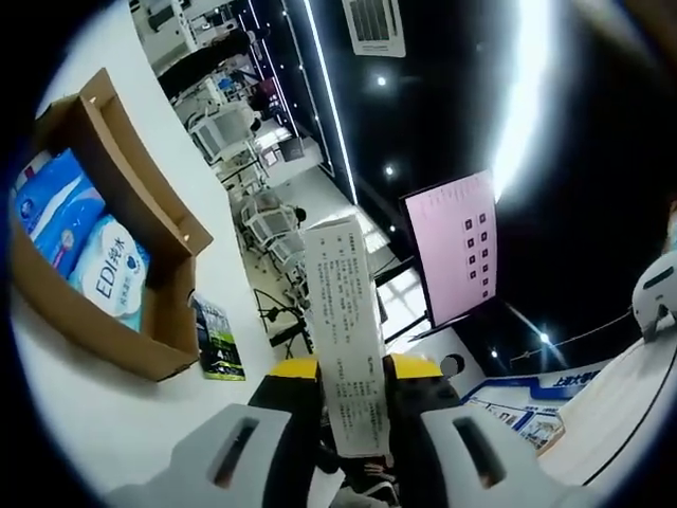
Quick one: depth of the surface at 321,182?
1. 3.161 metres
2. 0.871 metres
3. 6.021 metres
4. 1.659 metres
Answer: 3.
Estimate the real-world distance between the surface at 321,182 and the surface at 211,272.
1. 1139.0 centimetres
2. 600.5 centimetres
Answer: 2.
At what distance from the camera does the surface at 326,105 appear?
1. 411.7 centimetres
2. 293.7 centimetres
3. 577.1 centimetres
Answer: 1.
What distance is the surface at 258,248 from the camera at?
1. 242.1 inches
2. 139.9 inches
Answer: 2.
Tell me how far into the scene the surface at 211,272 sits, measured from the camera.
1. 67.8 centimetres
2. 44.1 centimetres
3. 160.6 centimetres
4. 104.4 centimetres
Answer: 2.
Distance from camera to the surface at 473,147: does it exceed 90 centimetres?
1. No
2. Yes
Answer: 2.
